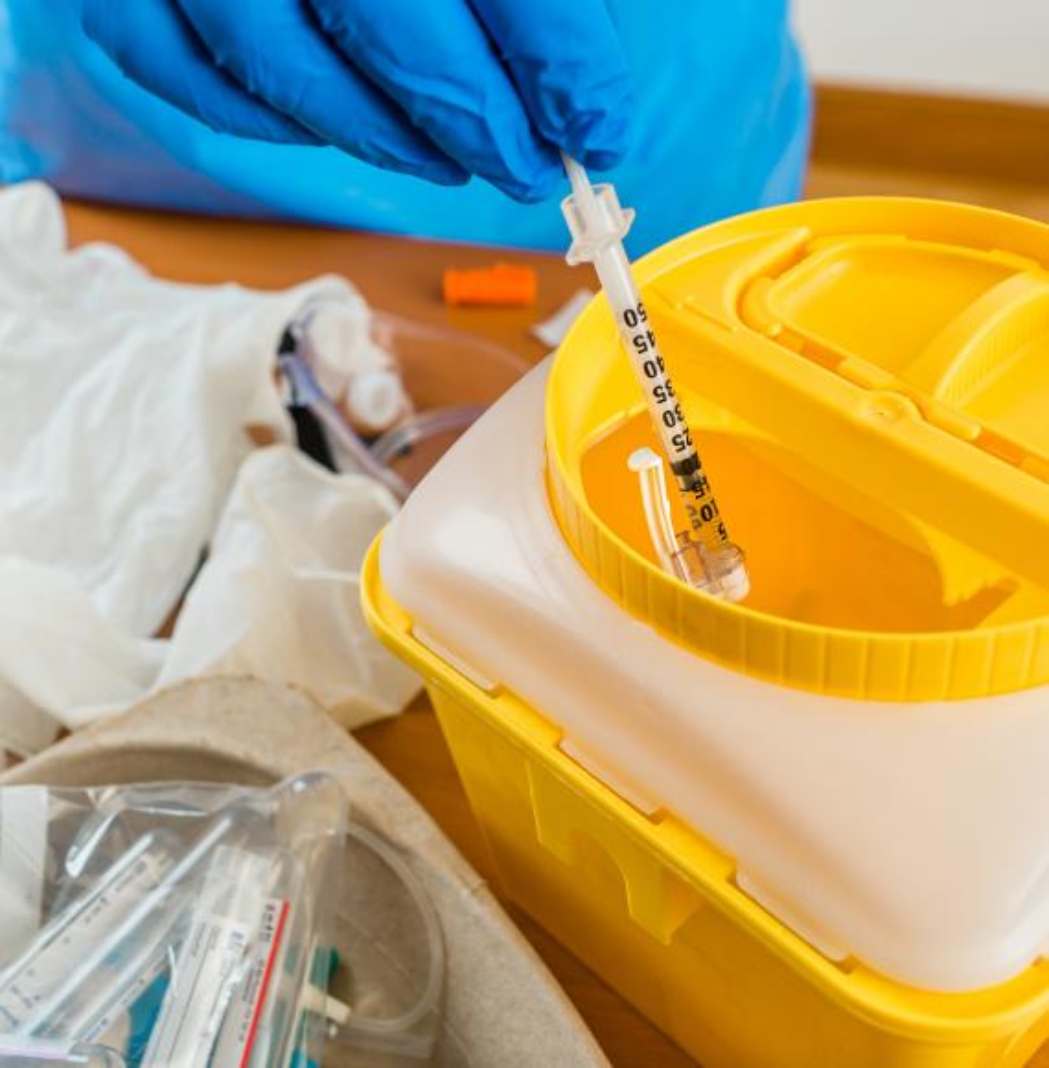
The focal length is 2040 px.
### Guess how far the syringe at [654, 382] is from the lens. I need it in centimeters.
40.7 cm

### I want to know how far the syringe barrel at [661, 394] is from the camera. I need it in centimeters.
40.8 cm

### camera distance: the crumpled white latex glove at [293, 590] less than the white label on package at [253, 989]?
no

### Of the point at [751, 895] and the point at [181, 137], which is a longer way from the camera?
the point at [181, 137]

